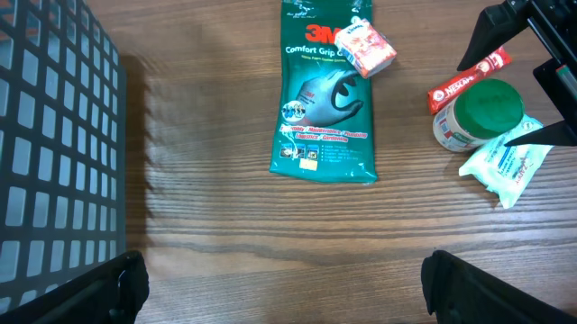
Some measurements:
Sweeping sideways from the photo's centre, which direction gets you to the jar at x=483, y=112 before you hit the edge, left or right?
Answer: right
Would the centre of the photo get closer to the red packet at x=445, y=93 if the red packet at x=445, y=93 were nudged slightly rightward?
Answer: no
